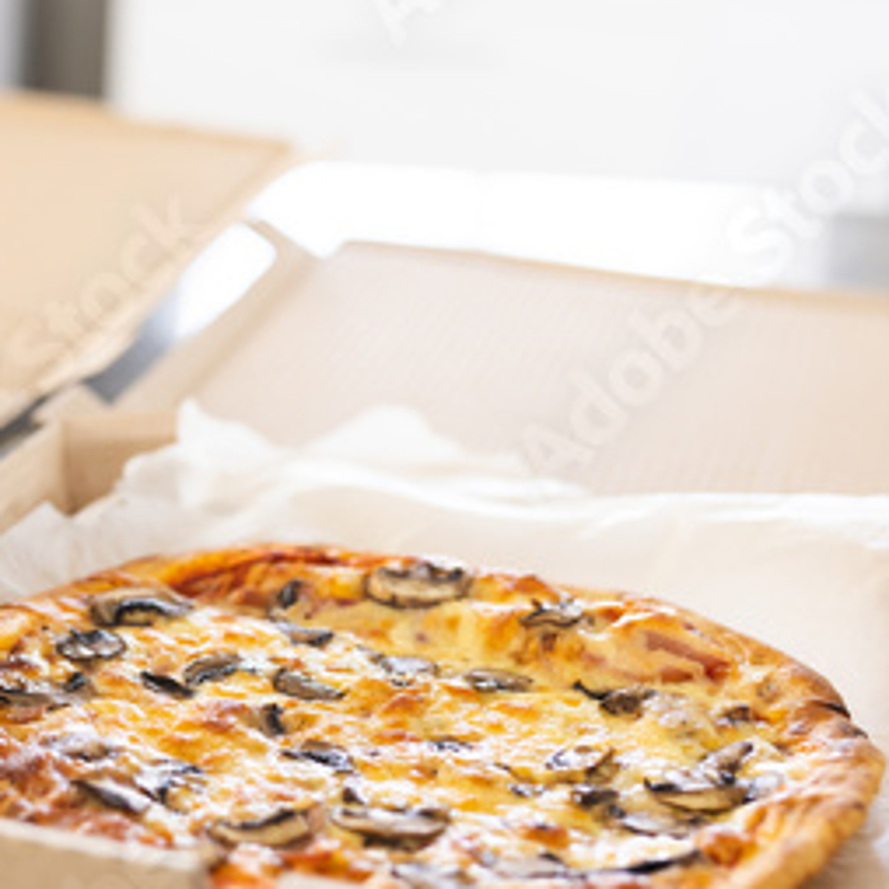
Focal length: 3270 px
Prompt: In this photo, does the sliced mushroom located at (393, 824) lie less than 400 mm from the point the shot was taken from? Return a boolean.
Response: false

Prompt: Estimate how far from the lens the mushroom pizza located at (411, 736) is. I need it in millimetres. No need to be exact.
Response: 951 mm

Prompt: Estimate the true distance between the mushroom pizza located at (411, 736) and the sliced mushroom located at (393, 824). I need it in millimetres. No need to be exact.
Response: 74 mm

